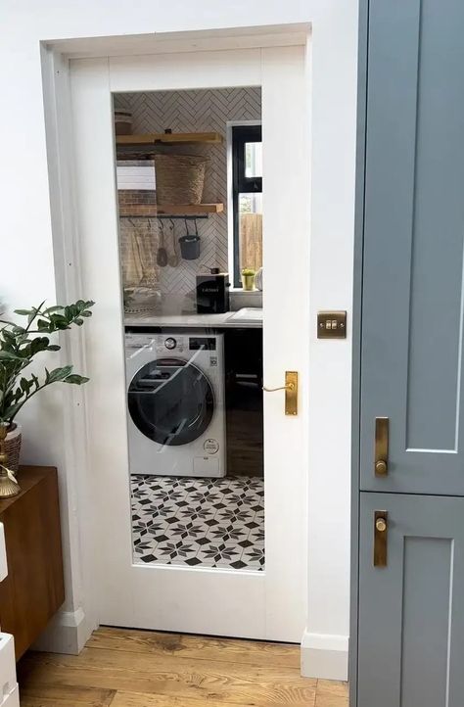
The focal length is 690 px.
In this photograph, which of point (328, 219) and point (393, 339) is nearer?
point (393, 339)

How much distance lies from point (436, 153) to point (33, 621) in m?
1.83

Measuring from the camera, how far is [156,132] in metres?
2.32

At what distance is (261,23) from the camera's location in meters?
2.00

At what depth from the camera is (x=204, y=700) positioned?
2.24 metres

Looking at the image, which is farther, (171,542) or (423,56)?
(171,542)

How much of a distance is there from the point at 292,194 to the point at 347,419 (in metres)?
0.74

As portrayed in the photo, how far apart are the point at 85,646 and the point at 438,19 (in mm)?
2291

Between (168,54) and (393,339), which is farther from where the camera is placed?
(168,54)

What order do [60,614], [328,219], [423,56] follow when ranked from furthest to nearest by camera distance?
[60,614]
[328,219]
[423,56]

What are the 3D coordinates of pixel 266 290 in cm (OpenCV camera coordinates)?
(12, -21, 229)

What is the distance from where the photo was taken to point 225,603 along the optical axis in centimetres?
252

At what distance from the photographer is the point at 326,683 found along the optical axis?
232cm

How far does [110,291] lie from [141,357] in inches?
10.5

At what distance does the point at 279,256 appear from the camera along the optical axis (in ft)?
7.41

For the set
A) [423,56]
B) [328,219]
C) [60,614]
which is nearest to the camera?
[423,56]

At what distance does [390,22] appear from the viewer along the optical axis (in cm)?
142

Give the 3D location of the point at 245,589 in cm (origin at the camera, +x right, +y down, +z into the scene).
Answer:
(5, 86, 249)

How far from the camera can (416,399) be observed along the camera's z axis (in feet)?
5.08

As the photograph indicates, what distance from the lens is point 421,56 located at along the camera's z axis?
1425mm

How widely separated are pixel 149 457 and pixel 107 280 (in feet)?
2.21

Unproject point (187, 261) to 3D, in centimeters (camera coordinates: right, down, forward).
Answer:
(-15, -32, 239)

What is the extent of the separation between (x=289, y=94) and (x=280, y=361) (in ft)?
2.82
